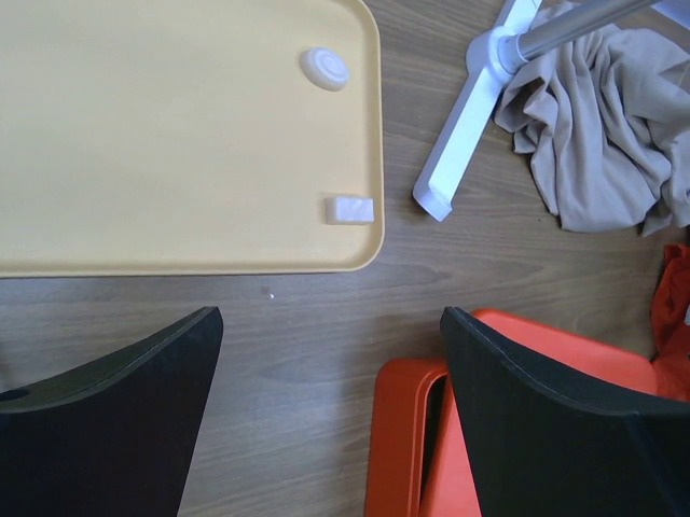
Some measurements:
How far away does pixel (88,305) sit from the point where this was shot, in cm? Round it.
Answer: Around 25cm.
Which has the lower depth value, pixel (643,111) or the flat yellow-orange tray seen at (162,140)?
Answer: The flat yellow-orange tray seen at (162,140).
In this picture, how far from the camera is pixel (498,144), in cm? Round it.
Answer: Around 43cm.
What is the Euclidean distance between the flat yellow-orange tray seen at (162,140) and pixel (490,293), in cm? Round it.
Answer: Around 32cm.
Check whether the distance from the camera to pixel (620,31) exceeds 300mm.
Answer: Yes.
